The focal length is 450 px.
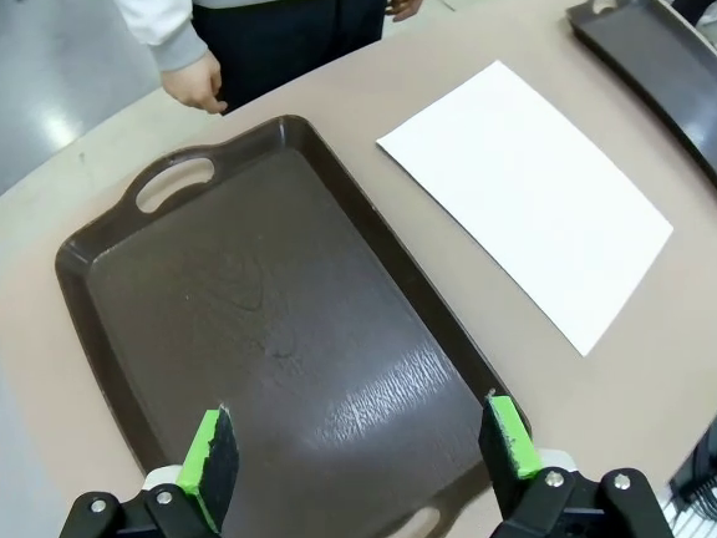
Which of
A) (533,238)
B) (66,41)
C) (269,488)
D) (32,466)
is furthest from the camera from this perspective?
(66,41)

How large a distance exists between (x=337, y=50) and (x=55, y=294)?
0.514m

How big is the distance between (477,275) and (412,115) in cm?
19.1

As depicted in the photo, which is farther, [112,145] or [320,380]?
[112,145]

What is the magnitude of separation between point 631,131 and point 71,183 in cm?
177.4

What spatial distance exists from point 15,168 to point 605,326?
2079 mm

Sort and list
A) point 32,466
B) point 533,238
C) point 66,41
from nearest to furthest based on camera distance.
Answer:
1. point 533,238
2. point 32,466
3. point 66,41

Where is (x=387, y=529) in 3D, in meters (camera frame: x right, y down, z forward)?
(0.025, 0.214, 0.326)

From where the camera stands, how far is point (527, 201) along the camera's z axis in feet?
1.448

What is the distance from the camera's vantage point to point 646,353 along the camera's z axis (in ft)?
1.300

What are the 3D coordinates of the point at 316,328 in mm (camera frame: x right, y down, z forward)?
(-36, 51, 381)

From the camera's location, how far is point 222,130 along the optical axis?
448 mm

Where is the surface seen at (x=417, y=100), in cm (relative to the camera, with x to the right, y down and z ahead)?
(6.6, -19.0, 47.7)

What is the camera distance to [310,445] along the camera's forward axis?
34.7cm

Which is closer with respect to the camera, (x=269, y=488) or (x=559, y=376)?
(x=269, y=488)

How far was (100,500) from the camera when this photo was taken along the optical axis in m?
0.078

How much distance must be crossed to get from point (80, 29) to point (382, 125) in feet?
7.556

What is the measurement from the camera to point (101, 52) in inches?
68.34

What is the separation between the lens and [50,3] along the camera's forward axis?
6.255ft

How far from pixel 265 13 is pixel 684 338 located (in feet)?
2.098

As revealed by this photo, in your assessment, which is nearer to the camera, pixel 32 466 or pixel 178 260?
pixel 178 260

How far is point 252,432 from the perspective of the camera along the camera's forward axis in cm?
34.8

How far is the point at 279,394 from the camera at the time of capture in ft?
1.182
